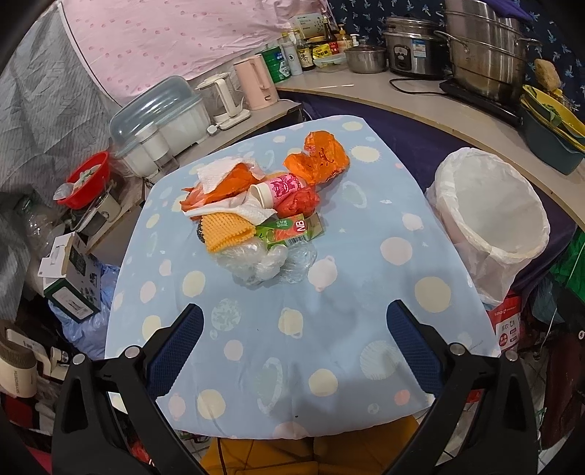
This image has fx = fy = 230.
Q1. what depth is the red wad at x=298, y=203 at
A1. 342 mm

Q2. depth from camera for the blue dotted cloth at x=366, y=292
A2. 274 mm

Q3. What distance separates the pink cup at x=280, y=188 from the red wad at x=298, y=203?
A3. 37 mm

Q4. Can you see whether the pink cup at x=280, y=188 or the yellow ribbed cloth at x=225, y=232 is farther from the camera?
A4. the pink cup

